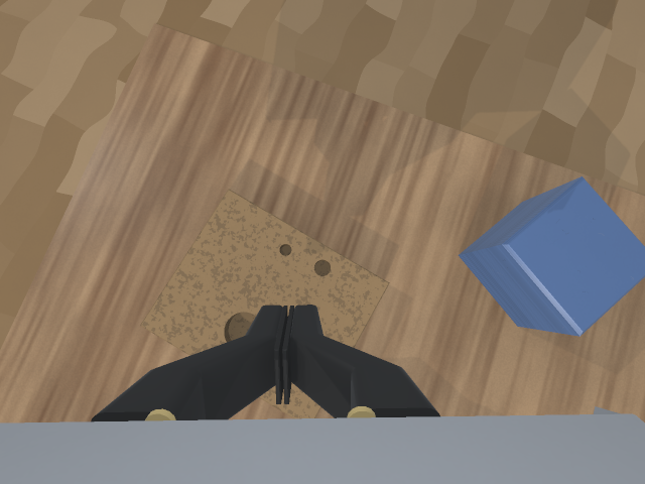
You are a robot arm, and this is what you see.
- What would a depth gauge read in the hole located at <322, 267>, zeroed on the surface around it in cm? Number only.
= 0.6
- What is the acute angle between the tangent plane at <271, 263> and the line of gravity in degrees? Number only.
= 90
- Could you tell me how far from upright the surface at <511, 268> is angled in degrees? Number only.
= 0
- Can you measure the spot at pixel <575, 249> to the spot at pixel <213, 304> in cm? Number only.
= 14.0
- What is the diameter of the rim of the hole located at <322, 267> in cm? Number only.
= 0.7
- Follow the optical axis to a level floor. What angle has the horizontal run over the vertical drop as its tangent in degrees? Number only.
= 8
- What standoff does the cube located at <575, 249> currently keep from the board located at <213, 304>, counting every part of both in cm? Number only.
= 3.7
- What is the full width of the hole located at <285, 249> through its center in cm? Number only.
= 0.5
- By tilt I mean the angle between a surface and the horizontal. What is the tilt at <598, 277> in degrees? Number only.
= 0
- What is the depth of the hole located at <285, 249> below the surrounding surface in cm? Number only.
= 0.5
